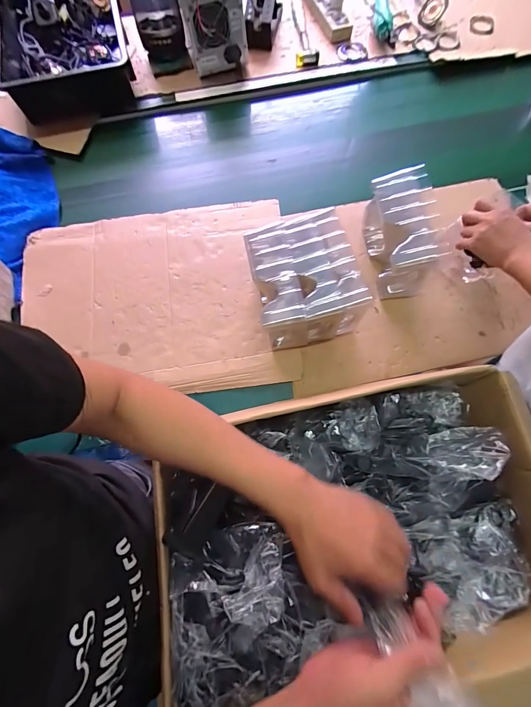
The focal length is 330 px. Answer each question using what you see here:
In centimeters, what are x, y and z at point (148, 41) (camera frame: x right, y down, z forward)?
(-25.1, -67.4, 75.3)

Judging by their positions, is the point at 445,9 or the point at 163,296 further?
the point at 445,9

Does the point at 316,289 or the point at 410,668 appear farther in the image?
the point at 316,289

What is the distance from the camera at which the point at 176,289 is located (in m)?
0.652

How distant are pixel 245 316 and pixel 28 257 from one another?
1.418 ft

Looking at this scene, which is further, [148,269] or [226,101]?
[226,101]

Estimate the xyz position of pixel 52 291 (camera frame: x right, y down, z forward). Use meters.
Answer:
(-0.403, -0.115, 0.649)

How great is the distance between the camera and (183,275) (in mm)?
655

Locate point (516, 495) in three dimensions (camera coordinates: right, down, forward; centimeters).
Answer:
(35.2, 19.9, 45.5)

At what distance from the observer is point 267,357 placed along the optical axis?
0.615 meters

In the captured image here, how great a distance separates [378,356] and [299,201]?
39.1 cm

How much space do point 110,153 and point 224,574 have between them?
0.829 m

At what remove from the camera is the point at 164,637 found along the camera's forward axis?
0.373 meters

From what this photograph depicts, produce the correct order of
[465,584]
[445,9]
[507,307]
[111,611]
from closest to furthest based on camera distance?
[111,611], [465,584], [507,307], [445,9]

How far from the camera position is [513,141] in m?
0.724

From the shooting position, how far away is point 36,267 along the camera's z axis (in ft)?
2.155

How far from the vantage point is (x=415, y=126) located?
2.454 feet

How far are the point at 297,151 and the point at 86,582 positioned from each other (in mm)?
819

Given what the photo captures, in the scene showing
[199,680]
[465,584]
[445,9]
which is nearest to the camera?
[199,680]

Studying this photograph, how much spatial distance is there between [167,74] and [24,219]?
0.455 m

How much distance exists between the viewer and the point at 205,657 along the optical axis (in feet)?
1.223

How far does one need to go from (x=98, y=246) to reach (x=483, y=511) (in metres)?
0.802

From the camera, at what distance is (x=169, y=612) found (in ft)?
1.255
